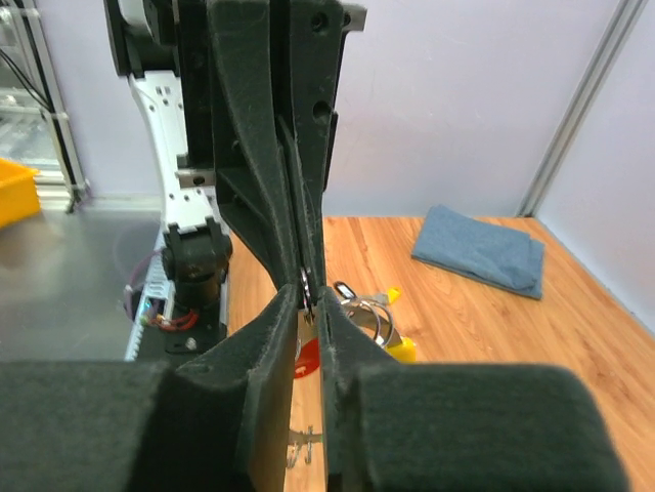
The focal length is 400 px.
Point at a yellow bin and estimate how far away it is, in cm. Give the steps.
Pixel: (18, 199)
Endpoints: (19, 165), (19, 219)
Size in the image = 219 - 165 = 54 px
Physical size ≈ 9.8 cm
Distance from the camera = focal length · physical size / size in the image = 400 · 9.8 / 54 = 72.6 cm
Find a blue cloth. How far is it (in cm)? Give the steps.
Pixel: (498, 256)
Endpoints: (422, 230), (541, 270)
Size in the image = √((541 - 422)² + (270 - 230)²) = 126 px
Physical size ≈ 23.7 cm
Distance from the camera = focal length · physical size / size in the image = 400 · 23.7 / 126 = 75.2 cm
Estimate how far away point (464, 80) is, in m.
0.783
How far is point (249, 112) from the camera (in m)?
0.150
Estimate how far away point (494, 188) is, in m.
0.955
